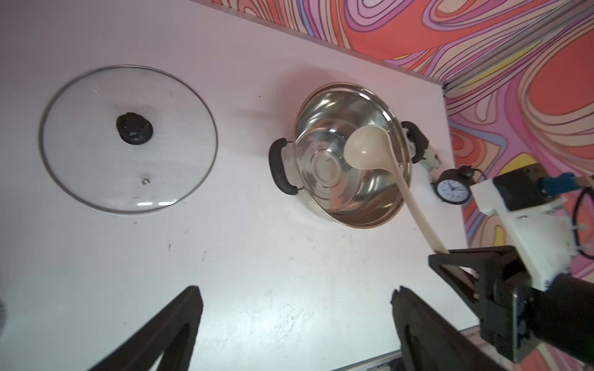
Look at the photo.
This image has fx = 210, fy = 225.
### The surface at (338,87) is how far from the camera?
39.1 centimetres.

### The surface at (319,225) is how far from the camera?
45.6 centimetres.

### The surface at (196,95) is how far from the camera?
41.0 centimetres.

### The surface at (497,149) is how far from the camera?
63.5 centimetres.

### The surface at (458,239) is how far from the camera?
62.2 centimetres.

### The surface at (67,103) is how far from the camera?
32.8 centimetres.

